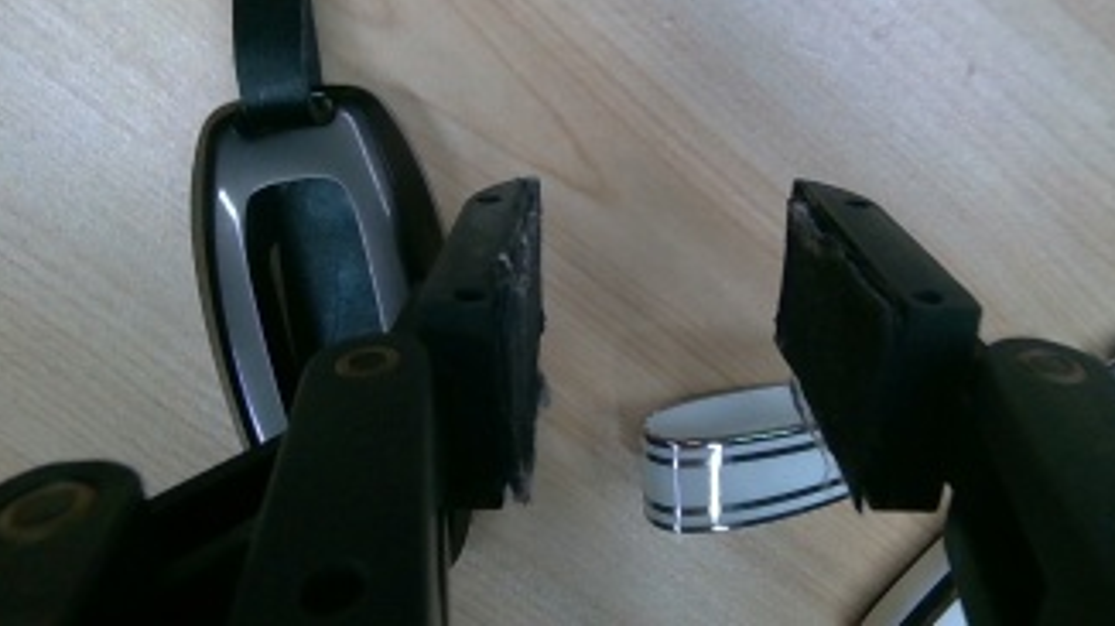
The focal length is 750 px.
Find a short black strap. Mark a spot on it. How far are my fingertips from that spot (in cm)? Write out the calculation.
Where the fingertips would meet: at (663, 258), depth ≈ 11.2 cm
Short black strap: at (275, 39), depth ≈ 11.9 cm
Forward = object depth - fingertip depth = 11.9 - 11.2 = 0.7 cm
Right of the fingertips ≈ -6.1 cm
Down from the fingertips ≈ -3.5 cm
Total distance = √(forward² + right² + down²) = √(0.7² + (-6.1)² + (-3.5)²) = 7.1 cm
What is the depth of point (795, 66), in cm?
14.0
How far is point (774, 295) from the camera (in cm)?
14.6
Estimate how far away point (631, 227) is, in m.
0.14
